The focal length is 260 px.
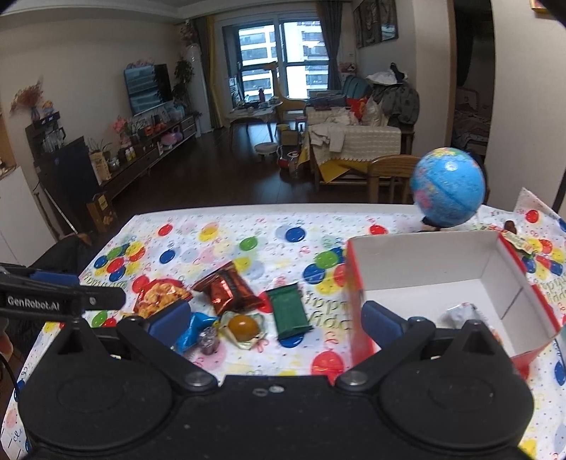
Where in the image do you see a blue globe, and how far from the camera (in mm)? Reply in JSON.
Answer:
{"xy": [449, 186], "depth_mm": 343}

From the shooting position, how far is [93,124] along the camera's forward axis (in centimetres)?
223.5

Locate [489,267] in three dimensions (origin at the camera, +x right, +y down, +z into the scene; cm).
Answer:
(38.2, 4.7, 35.9)

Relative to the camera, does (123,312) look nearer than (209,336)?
No

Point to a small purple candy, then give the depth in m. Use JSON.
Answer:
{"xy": [207, 343], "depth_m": 0.337}

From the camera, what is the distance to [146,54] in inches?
112.77

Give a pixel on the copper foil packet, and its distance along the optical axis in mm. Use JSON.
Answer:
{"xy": [227, 287], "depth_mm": 397}

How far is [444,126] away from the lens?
5.571 feet

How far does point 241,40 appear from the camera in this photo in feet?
12.464

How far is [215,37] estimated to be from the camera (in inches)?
144.58

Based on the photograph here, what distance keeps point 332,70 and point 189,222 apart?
14.949 ft

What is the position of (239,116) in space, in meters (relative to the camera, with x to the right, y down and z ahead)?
(-0.501, -1.661, 3.208)

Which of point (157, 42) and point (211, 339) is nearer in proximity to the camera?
point (211, 339)

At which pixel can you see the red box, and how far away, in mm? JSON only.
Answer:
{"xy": [355, 293], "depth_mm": 311}

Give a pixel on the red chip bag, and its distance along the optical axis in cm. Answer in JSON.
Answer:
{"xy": [159, 294], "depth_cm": 37.0}

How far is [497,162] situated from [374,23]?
100.01 inches

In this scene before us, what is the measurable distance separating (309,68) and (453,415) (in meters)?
5.094

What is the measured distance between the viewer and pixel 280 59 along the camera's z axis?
3.940 meters

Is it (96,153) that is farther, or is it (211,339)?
(96,153)

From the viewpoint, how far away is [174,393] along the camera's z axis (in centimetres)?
5.0

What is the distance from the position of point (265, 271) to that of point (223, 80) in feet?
16.017

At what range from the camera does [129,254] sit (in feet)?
1.849

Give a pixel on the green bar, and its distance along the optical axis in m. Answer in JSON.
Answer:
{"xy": [289, 311], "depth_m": 0.387}
